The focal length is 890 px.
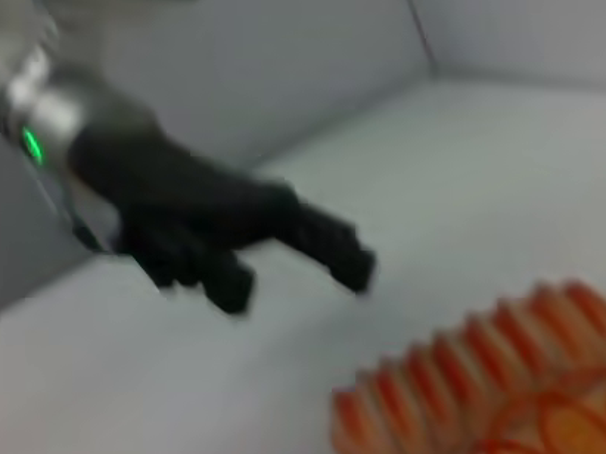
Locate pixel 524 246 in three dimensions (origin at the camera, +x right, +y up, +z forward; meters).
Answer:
(0.141, -0.012, 0.577)

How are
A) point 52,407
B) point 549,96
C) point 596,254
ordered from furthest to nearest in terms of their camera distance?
point 549,96, point 52,407, point 596,254

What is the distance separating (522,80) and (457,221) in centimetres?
28.7

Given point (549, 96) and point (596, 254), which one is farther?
point (549, 96)

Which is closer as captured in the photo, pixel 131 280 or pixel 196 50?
pixel 131 280

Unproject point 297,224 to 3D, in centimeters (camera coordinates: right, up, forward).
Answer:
(-0.3, 0.1, 44.9)

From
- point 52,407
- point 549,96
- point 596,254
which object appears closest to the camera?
point 596,254

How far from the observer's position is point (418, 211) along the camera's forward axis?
698 mm

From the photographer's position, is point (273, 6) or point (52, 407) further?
point (273, 6)

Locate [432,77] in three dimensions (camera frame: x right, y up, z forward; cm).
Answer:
(15.0, 17.4, 103.5)

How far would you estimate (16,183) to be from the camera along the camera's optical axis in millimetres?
994

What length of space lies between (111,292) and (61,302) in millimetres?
66

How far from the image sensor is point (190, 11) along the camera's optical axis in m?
0.936

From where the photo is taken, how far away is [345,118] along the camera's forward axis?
40.31 inches

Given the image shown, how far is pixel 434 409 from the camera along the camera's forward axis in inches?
16.08

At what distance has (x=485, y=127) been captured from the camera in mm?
808

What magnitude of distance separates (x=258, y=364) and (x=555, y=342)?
0.725 ft

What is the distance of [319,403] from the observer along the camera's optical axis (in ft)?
1.687

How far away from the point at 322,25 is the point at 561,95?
303mm

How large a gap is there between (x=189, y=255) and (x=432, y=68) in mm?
681

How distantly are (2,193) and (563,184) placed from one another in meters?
0.629

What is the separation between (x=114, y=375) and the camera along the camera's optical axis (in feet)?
2.159

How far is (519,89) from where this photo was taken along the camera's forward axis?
2.832ft
